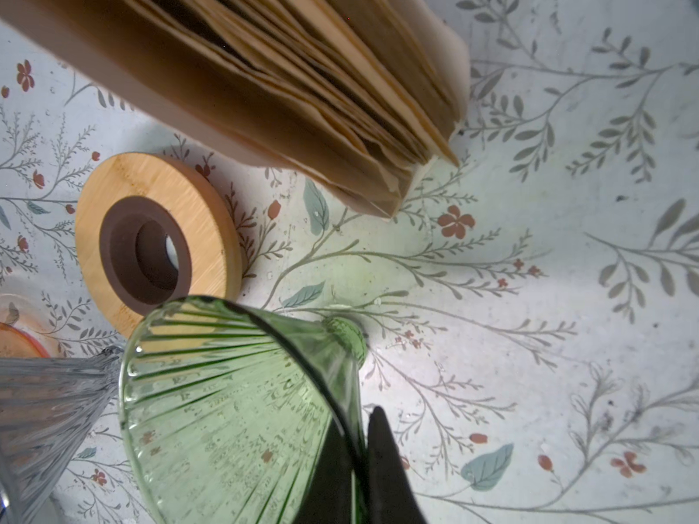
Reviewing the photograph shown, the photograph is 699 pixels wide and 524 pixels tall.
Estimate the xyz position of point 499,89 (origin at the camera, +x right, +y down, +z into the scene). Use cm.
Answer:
(6.1, -6.6, 11.6)

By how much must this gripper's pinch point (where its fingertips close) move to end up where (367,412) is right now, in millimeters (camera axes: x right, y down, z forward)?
(7, 30, 70)

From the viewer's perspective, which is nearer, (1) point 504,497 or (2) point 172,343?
(2) point 172,343

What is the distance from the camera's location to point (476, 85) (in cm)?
11.8

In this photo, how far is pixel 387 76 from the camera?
0.255ft

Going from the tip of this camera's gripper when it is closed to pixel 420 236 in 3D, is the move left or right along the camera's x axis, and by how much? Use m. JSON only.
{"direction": "right", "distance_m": 0.031}

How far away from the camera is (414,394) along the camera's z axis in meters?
0.155

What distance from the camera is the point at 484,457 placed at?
14.9 centimetres

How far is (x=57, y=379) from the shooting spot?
17.2cm

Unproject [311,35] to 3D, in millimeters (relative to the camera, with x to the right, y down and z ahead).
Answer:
(-9, -51, 70)

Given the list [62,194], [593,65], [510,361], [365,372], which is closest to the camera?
[593,65]

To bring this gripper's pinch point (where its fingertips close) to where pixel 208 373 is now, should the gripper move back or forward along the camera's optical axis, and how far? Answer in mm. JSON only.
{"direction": "forward", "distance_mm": 23}

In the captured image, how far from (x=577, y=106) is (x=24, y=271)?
0.365 meters

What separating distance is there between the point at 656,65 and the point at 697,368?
0.111 metres

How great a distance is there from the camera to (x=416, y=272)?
14.1 centimetres

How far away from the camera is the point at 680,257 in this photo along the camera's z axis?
0.108 m

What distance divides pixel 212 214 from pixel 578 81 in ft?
0.528

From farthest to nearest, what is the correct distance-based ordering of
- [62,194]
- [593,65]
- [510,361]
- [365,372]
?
1. [62,194]
2. [365,372]
3. [510,361]
4. [593,65]

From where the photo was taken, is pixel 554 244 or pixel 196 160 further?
pixel 196 160

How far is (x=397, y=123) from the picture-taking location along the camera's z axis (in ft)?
0.310

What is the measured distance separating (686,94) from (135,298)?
0.840 ft

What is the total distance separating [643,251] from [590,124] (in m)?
0.052

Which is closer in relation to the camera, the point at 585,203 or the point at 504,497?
the point at 585,203

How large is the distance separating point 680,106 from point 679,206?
34 millimetres

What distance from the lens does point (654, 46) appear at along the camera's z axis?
99mm

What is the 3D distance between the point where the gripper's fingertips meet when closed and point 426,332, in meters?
0.064

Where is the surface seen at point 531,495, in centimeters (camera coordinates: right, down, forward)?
(9.1, 10.9, 14.6)
